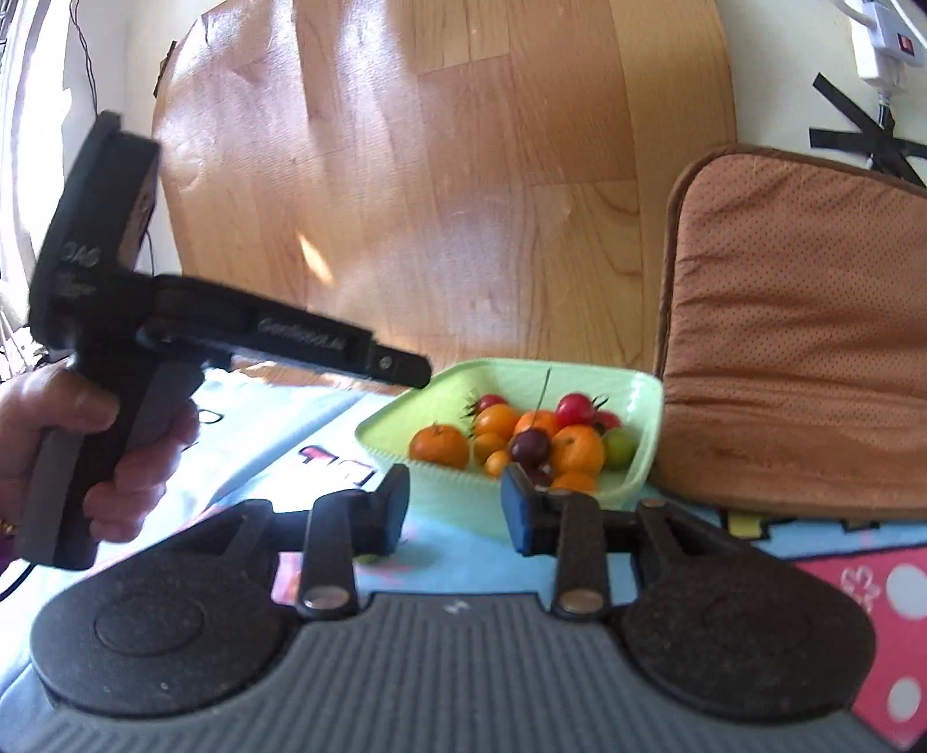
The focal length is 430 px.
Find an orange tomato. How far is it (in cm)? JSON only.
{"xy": [577, 450], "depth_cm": 25.1}
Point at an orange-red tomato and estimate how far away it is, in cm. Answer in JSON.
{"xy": [497, 419], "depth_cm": 31.2}
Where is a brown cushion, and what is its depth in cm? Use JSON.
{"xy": [793, 343], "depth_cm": 28.1}
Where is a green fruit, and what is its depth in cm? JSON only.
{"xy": [619, 443], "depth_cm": 26.3}
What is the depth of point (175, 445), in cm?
14.9
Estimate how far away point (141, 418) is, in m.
0.133
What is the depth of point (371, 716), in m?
0.036
